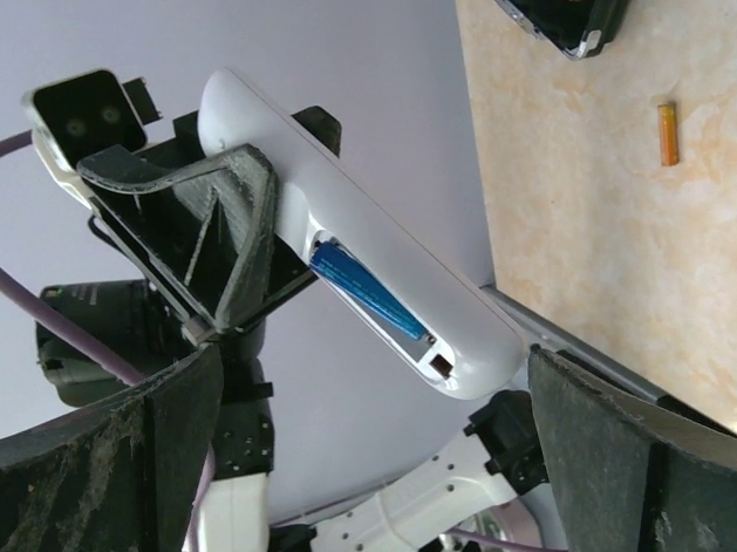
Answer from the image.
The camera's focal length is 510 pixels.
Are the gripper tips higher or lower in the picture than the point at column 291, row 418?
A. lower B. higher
B
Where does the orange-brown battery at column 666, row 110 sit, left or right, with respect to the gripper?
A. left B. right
B
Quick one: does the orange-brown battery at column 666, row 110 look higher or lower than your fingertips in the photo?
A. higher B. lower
A
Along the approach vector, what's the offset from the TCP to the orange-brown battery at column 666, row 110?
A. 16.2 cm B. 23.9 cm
B
